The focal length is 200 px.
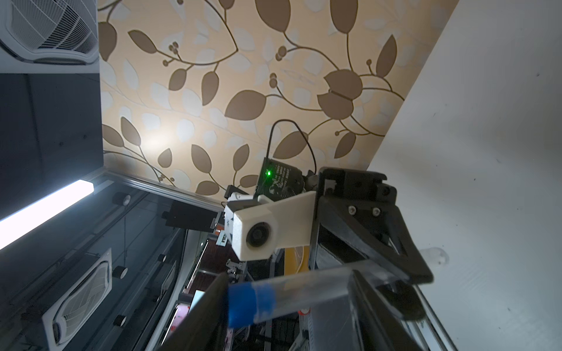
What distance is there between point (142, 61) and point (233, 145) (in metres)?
0.370

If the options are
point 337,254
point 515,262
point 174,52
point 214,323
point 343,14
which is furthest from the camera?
point 174,52

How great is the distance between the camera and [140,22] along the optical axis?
0.581m

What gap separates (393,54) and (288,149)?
1.426 ft

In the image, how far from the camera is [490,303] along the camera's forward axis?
0.280m

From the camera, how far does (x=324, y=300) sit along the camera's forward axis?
10.4 cm

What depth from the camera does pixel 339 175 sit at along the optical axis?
0.643ft

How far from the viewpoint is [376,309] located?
0.240 ft

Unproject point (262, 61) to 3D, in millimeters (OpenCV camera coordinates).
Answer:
(-73, -323, 619)

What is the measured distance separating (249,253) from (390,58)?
2.286 feet

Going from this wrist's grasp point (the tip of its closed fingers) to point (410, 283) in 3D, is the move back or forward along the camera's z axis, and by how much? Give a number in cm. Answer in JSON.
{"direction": "forward", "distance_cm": 1.8}

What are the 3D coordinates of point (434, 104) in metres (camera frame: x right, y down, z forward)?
(0.359, -0.151, 0.474)

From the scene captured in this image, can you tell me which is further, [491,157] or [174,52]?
[174,52]

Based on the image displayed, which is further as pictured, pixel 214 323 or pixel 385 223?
pixel 385 223

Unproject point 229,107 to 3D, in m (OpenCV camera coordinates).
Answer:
(-0.196, -0.210, 0.685)

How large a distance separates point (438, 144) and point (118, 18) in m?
0.919

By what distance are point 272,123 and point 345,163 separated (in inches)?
12.49

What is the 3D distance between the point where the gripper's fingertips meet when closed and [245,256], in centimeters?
7.2

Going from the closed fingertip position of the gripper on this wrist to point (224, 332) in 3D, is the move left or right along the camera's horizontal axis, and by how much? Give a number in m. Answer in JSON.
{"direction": "left", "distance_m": 0.028}

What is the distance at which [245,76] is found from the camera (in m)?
0.638

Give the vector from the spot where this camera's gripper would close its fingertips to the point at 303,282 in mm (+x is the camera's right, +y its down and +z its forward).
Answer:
(9, 2, 6)

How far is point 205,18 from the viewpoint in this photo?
572 millimetres

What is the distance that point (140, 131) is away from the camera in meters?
0.736

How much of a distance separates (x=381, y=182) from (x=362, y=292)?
13.3cm

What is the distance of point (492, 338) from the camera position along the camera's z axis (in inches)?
10.59

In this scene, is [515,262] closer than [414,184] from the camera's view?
Yes

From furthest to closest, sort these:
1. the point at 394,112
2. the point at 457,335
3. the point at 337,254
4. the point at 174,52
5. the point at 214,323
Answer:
the point at 394,112
the point at 174,52
the point at 457,335
the point at 337,254
the point at 214,323
